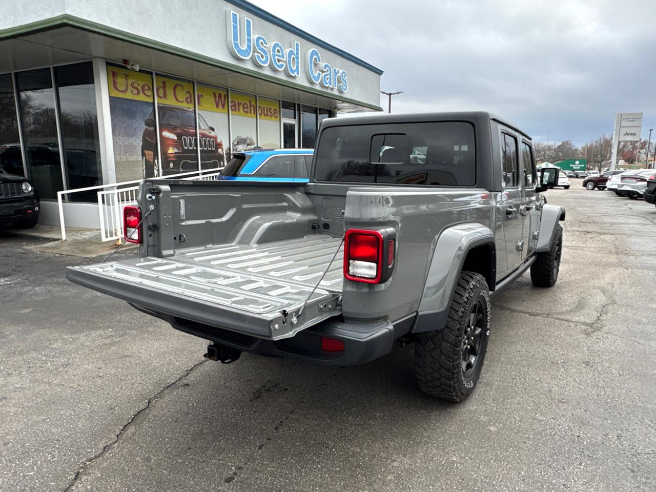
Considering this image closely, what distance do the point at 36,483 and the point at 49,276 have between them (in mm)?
4964

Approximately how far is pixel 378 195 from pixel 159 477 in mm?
1870

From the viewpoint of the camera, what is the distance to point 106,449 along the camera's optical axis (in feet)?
8.57

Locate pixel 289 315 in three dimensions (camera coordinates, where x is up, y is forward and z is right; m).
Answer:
(-0.31, 2.00, -0.17)

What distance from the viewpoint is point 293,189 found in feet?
14.4

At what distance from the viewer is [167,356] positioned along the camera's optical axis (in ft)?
12.7

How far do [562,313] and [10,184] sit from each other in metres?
10.2

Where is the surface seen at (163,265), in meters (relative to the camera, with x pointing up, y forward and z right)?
(-0.13, 2.99, -1.10)

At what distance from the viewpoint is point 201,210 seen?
11.3ft

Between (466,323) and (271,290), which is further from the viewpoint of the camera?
(466,323)

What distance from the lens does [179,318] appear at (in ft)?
8.82

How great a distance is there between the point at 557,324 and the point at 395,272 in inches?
129

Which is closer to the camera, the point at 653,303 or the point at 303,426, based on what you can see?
the point at 303,426

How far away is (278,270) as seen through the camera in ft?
9.95

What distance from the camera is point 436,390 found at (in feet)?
9.58

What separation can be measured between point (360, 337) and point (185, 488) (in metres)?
1.19

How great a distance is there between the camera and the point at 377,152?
4.07m

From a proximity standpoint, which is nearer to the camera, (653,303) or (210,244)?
(210,244)

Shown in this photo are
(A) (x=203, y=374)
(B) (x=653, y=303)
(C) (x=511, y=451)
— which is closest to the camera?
(C) (x=511, y=451)

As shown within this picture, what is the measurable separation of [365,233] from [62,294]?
504 cm

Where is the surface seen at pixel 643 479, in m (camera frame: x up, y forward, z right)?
(-1.23, 2.36, 1.66)

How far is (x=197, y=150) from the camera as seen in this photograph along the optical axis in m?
12.3

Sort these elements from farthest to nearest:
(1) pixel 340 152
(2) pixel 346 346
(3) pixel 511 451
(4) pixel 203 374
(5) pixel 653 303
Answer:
(5) pixel 653 303, (1) pixel 340 152, (4) pixel 203 374, (3) pixel 511 451, (2) pixel 346 346
